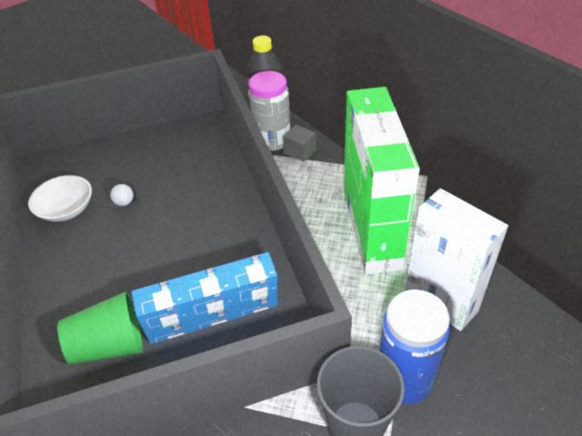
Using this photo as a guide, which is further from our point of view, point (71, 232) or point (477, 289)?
point (71, 232)

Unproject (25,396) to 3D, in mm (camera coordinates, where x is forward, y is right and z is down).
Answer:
(692, -323, 217)

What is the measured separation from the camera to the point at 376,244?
0.756 meters

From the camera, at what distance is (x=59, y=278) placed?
81.6 cm

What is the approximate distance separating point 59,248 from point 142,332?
215 mm

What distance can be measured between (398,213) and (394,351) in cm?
19.1

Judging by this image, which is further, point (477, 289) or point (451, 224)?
point (477, 289)

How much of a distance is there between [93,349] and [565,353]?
0.574m

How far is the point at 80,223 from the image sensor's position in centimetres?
88.9

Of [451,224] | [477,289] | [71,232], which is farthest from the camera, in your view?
[71,232]

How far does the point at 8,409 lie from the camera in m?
0.642

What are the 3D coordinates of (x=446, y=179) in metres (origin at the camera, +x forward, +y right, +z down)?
(1.277, 0.348, -0.087)

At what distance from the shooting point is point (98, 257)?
0.840m

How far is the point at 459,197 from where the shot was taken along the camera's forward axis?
1269 mm

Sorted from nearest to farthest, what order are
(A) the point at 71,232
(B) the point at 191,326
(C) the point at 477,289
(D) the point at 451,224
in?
(D) the point at 451,224 < (C) the point at 477,289 < (B) the point at 191,326 < (A) the point at 71,232

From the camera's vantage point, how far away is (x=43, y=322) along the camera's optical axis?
765mm

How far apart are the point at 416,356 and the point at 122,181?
23.18 inches

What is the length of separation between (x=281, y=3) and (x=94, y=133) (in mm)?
678

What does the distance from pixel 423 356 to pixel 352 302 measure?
0.195m

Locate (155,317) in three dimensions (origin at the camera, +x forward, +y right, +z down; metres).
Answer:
(0.681, -0.161, 0.119)

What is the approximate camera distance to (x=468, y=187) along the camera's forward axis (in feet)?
4.033

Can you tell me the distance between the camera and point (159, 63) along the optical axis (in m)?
0.984

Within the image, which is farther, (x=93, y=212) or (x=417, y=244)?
(x=93, y=212)
